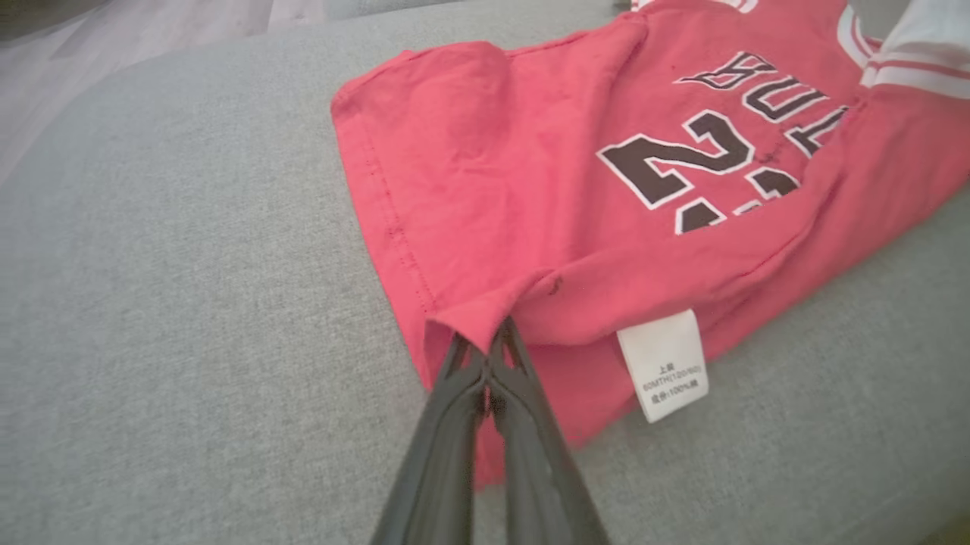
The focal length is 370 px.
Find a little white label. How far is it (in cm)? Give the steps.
Location: (661, 347)
Opposite edges: (654, 321), (682, 406)
Size in the image = √((682 - 654)² + (406 - 321)²) = 89 px
Physical size ≈ 2.9 cm
Distance = focal length · physical size / size in the image = 370 · 2.9 / 89 = 12.1 cm
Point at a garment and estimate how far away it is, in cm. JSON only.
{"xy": [621, 175], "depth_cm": 18.1}
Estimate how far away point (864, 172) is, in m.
0.16
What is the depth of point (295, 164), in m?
0.19
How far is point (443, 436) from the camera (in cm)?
6.4
